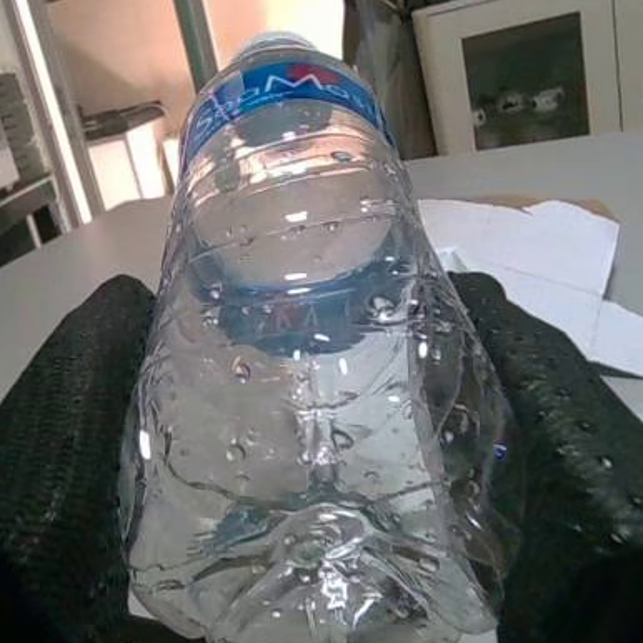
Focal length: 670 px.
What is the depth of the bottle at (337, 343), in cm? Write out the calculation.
Physical span ≈ 3.8 cm
Endpoints: (149, 343), (477, 343)
Apparent span = 477 - 149 = 328 px
Depth = focal length × physical span / apparent span = 670 × 3.8 / 328 = 7.8 cm
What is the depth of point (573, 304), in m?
0.333
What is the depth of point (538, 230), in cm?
38.6
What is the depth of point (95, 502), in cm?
6.2
